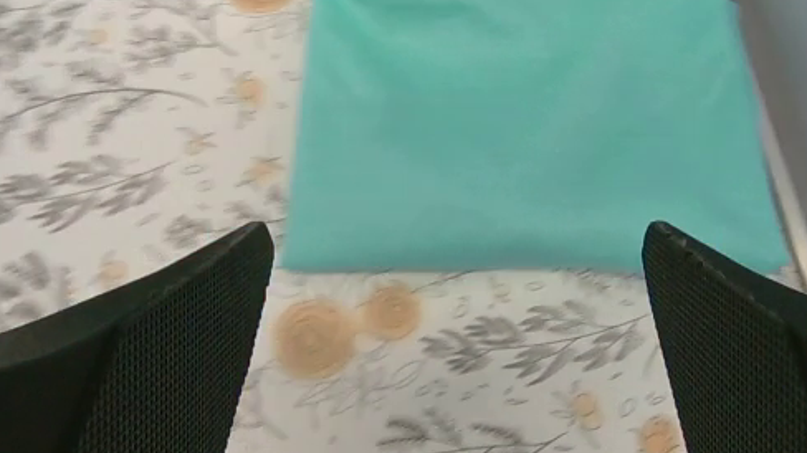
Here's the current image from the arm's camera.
What lateral offset separates the teal cloth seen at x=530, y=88 from the gripper's fingertips? Measure in cm. Count right as positive. -> 3.5
